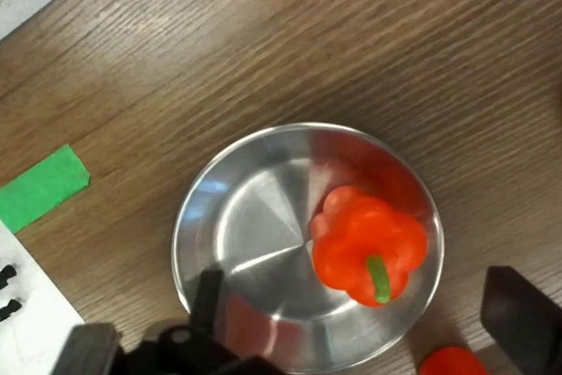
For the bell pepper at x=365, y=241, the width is 4 centimetres.
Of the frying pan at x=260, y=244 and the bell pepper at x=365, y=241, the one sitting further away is the frying pan.
